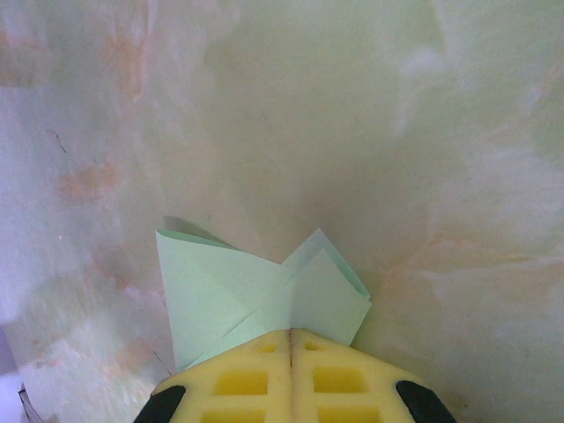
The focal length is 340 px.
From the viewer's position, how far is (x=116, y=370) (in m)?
0.208

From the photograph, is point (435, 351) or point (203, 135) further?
point (203, 135)

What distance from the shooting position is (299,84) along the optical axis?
73 mm

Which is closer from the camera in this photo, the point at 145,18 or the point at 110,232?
the point at 145,18

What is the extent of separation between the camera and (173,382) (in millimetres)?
65

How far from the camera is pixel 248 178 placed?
0.091 m

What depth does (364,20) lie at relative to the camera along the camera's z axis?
6.1 centimetres

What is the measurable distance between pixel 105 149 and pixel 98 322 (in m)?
0.121

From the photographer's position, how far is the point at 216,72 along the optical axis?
0.088 metres

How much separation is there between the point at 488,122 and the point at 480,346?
40 mm

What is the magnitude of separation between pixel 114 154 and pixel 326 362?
115 mm

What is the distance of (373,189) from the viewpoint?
68 millimetres

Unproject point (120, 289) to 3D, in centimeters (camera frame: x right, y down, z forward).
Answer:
(-8.1, 3.8, 16.9)

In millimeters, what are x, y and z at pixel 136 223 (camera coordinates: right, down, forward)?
(-61, 5, 140)

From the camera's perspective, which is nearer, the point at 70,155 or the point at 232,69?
the point at 232,69

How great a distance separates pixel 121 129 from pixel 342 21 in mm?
97

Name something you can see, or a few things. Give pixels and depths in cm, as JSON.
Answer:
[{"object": "pale green paper", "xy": [256, 286], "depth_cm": 9.8}]

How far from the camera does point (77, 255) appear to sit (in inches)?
7.87
